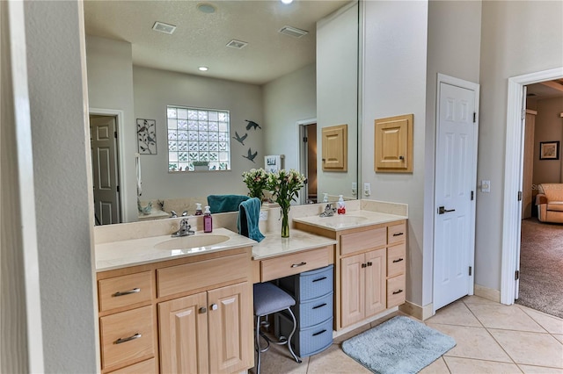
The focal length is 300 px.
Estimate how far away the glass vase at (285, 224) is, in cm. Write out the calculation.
Edges: (285, 208), (285, 238)
True size ≈ 24.4 cm
Size in pixels = 238 − 208 = 30 px
Depth = focal length × true size ÷ size in pixels = 300 × 24.4 ÷ 30 = 244.0 cm
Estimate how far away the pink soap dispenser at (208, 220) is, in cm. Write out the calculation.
Edges: (207, 205), (207, 233)
True size ≈ 20.2 cm
Size in pixels = 233 − 205 = 28 px
Depth = focal length × true size ÷ size in pixels = 300 × 20.2 ÷ 28 = 216.4 cm
